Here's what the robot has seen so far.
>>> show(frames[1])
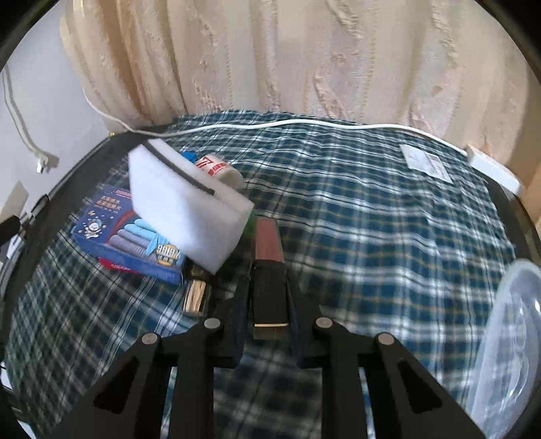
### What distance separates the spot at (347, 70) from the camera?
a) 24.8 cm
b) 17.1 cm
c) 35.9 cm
a

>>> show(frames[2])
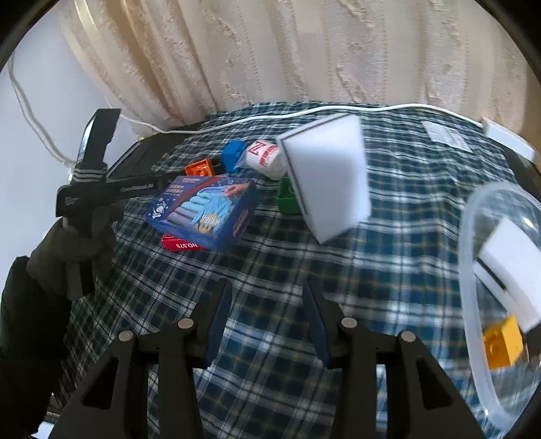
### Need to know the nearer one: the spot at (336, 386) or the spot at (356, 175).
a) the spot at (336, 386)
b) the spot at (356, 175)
a

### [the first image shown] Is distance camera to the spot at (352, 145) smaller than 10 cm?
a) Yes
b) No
b

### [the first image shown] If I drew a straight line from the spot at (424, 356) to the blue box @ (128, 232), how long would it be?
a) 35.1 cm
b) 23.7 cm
b

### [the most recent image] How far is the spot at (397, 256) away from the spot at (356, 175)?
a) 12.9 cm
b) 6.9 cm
b

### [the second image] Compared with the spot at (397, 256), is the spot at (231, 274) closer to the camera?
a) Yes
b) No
b

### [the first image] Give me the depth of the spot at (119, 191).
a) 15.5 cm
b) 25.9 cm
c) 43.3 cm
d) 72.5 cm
a

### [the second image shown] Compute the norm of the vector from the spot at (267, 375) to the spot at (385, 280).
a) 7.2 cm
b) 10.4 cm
b

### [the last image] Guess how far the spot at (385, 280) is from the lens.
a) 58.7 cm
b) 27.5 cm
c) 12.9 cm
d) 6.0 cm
c

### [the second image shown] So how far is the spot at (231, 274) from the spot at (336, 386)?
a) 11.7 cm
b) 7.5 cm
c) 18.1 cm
a

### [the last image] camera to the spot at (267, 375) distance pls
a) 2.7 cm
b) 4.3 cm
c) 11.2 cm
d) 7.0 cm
c

